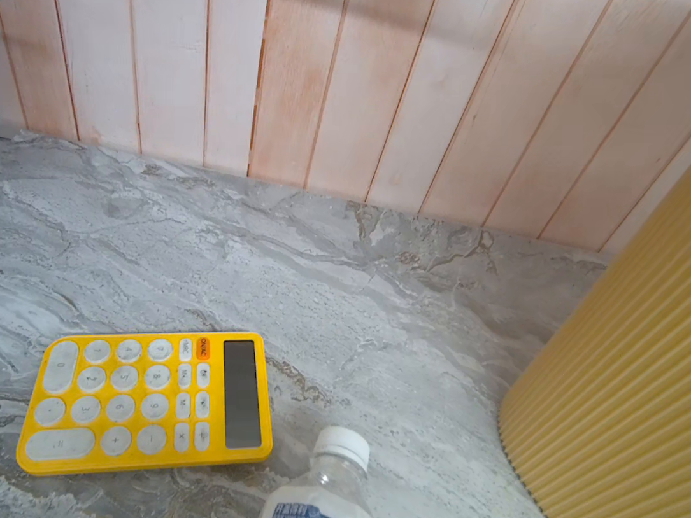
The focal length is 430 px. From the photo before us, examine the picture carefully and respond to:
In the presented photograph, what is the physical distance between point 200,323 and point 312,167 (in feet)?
0.755

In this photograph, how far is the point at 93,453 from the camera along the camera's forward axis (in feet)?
0.673

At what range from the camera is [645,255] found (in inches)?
8.72

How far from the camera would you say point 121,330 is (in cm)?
27.6

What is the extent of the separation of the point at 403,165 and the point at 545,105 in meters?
0.134

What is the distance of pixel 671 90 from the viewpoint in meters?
0.450

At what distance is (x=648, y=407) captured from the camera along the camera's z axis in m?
0.211

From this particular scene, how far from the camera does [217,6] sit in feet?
1.259

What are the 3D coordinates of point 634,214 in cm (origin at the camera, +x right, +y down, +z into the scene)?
(31.3, -4.2, 52.8)

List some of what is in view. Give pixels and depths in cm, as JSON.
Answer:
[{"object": "yellow calculator", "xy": [142, 404], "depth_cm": 22.9}]

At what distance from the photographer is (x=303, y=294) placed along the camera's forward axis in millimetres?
348

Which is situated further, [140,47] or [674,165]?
[674,165]

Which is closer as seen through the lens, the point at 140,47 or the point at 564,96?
the point at 140,47

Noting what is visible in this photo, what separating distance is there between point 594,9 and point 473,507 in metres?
0.379

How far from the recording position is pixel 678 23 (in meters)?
0.416

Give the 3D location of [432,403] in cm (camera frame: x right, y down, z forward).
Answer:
(6.0, 9.7, 30.6)

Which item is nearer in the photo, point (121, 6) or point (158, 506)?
point (158, 506)

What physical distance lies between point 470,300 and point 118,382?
0.294 m
